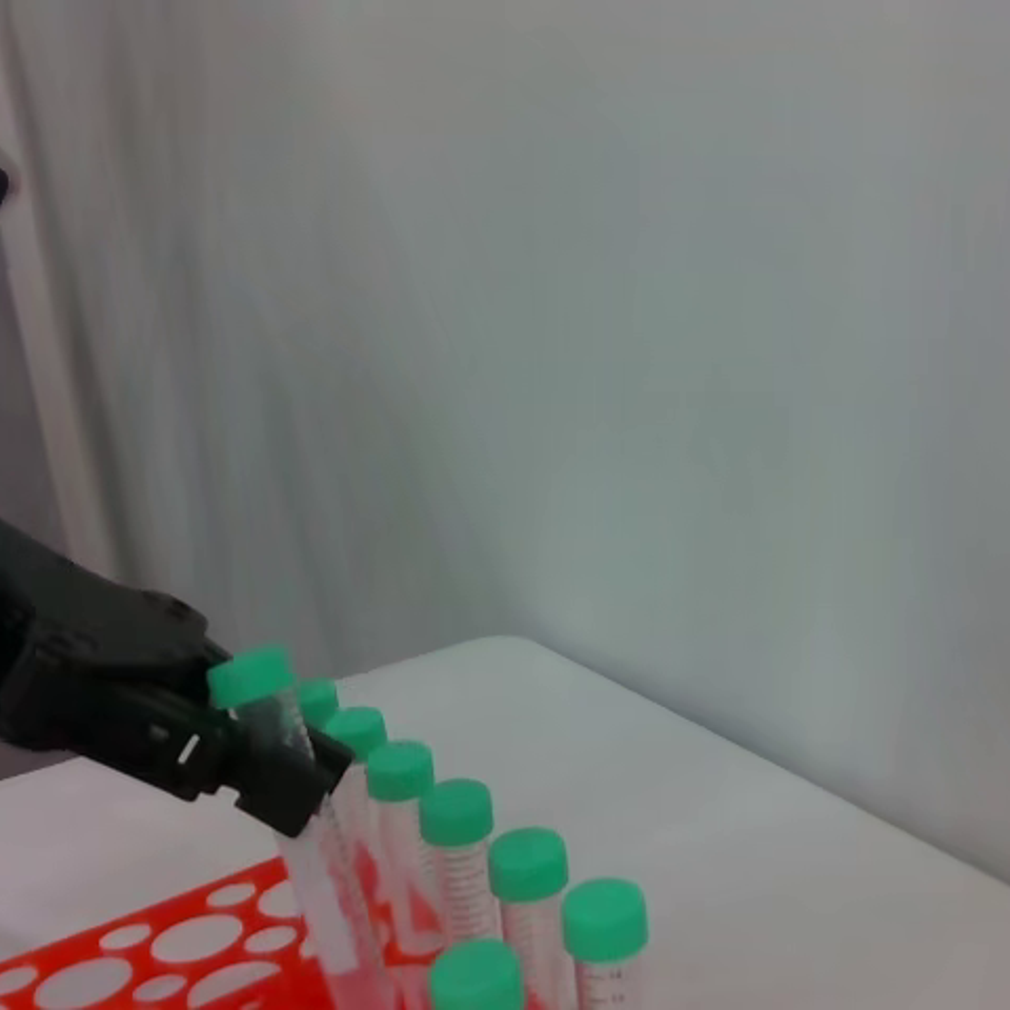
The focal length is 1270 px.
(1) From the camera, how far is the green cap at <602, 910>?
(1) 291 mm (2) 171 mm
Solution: 1
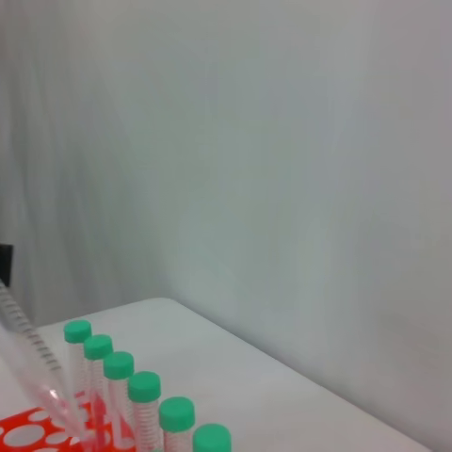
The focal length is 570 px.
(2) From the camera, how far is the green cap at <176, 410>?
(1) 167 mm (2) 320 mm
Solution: 2
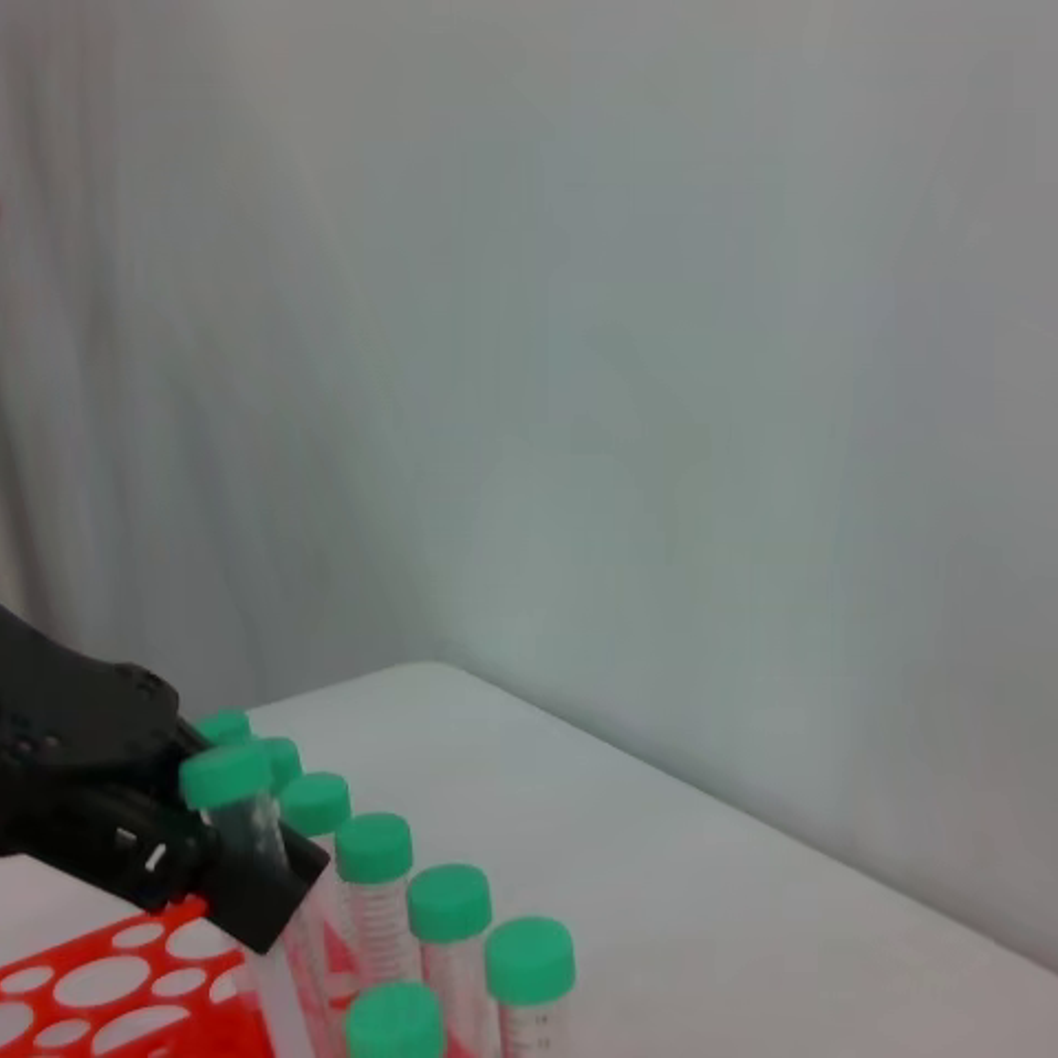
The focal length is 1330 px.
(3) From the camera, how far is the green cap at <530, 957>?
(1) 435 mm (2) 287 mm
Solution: 2
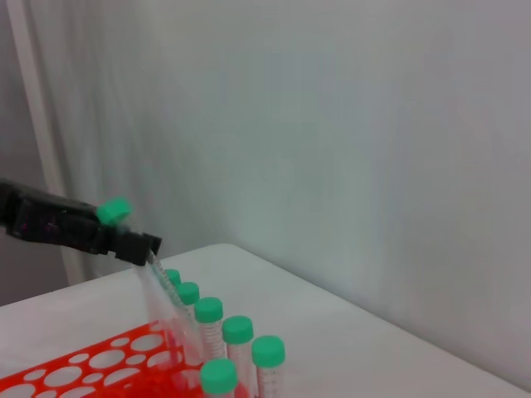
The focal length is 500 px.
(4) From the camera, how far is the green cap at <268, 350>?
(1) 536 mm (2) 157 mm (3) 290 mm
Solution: 3
